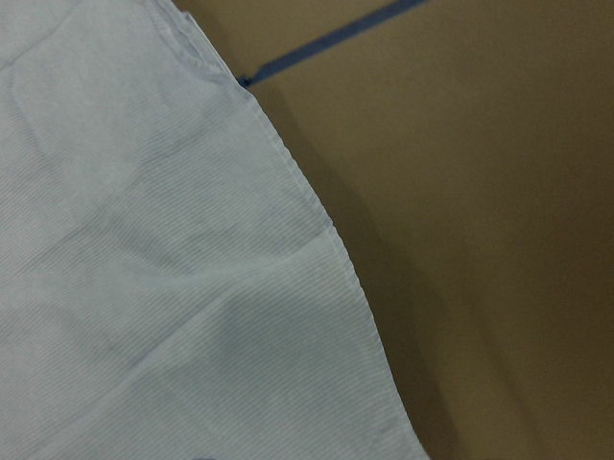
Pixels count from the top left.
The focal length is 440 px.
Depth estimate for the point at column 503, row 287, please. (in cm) 25
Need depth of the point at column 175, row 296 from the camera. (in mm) 264
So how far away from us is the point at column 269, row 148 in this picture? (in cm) 28
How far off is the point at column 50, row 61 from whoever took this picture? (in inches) 13
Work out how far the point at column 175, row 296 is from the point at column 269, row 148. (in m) 0.11
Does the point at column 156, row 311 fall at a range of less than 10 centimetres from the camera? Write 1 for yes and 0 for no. 0
